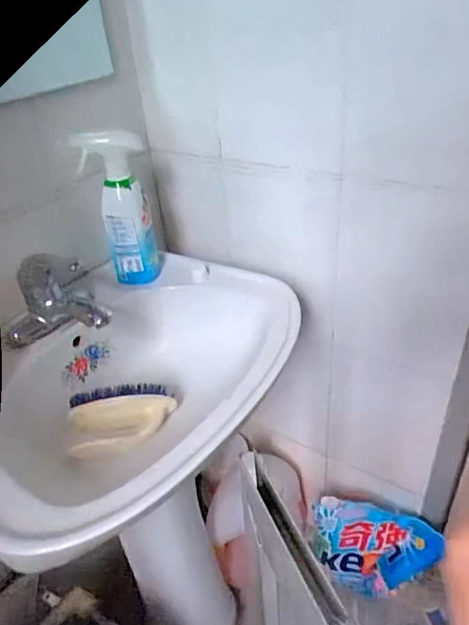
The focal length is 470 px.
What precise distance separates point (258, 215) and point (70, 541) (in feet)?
1.856

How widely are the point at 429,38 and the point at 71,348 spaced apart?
62.6cm

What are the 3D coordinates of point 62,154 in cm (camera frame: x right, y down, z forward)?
(-23.9, -22.0, 66.1)

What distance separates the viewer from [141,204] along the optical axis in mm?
703

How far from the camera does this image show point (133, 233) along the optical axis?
0.715m

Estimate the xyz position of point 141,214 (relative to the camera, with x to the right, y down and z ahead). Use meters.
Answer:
(-0.139, -0.147, 0.710)

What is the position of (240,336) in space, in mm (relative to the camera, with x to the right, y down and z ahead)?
(9, 37, 739)

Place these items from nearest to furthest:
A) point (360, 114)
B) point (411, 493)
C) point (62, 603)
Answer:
point (360, 114) < point (62, 603) < point (411, 493)

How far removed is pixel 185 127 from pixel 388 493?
785mm

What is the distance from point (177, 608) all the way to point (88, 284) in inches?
28.95

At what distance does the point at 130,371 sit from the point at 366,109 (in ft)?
1.671

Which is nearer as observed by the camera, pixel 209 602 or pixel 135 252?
pixel 135 252

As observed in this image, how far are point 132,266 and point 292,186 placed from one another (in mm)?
279

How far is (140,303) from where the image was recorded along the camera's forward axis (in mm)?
735

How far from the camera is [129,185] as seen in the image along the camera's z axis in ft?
2.231

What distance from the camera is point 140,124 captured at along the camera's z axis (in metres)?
0.792

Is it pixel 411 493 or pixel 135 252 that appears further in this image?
pixel 411 493

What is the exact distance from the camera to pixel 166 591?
101.7 centimetres

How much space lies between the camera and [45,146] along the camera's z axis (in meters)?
0.651

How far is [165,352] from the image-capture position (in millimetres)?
746

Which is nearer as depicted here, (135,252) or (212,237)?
(135,252)

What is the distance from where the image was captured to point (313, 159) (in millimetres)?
686

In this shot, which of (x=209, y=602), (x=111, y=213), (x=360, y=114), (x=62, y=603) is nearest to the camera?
(x=360, y=114)
